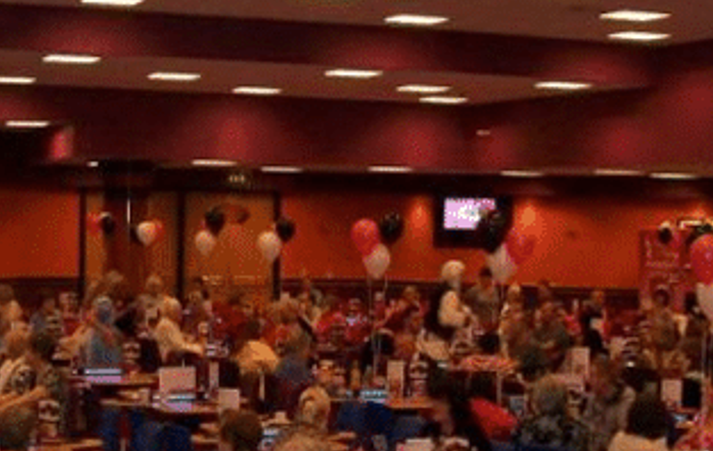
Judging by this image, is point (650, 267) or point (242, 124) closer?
point (242, 124)

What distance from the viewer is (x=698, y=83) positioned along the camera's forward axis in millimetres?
17637

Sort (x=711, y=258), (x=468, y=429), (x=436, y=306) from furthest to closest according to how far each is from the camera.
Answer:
(x=436, y=306) > (x=711, y=258) > (x=468, y=429)

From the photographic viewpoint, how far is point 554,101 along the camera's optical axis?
21.1 m

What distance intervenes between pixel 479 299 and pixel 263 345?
6.32 meters

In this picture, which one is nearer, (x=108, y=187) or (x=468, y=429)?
(x=468, y=429)

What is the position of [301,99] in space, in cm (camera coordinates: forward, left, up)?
(2287, 70, 162)

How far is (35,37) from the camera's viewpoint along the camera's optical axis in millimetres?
15691

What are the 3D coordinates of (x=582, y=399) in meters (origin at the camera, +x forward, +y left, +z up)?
(13.83, -1.74, -1.35)

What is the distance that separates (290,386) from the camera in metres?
14.2

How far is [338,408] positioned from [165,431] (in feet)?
10.8

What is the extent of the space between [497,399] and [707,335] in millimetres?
2278

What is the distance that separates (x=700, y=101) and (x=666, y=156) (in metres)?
1.00

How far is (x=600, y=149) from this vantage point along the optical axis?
785 inches

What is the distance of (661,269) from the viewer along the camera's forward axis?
27.9 metres

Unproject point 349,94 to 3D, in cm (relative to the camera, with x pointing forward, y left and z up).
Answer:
(2191, 9, 161)

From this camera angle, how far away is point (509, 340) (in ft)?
57.4

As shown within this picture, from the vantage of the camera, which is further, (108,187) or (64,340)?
(108,187)

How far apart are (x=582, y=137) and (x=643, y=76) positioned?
2.14 m

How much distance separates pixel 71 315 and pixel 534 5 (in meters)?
9.43

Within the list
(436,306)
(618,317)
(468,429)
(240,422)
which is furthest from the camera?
(618,317)

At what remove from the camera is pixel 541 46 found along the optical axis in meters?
17.8

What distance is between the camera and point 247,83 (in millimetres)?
20260
